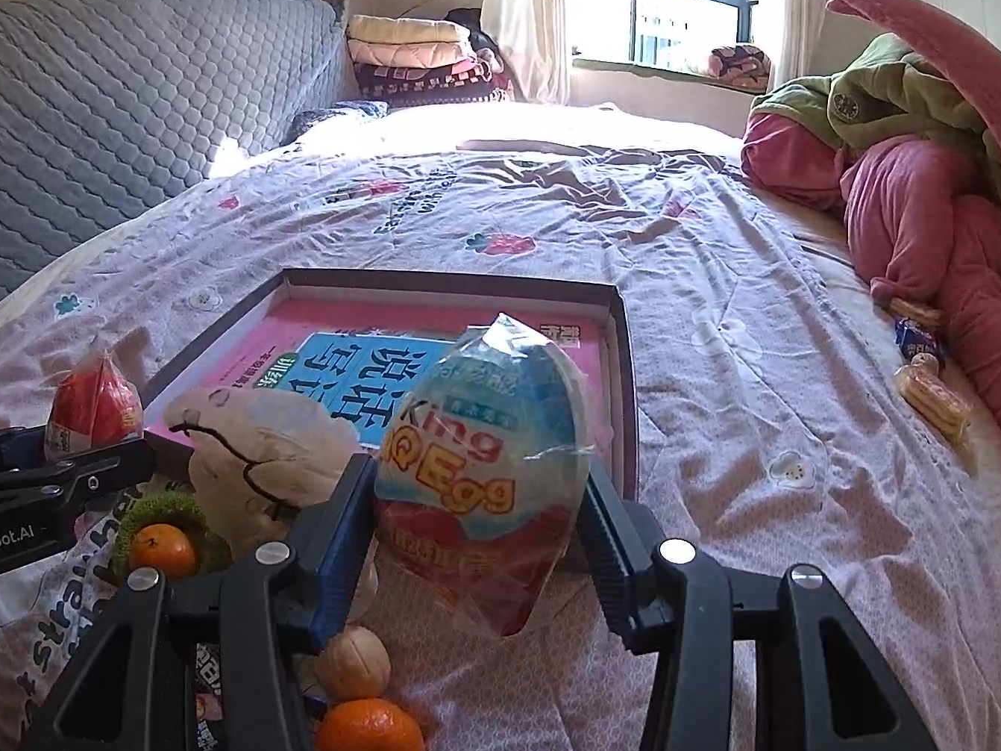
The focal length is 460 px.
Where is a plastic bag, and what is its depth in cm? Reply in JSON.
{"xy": [487, 451], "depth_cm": 9.0}
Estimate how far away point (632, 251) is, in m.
0.48
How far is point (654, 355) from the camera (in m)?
0.32
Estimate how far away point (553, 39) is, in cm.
214.3
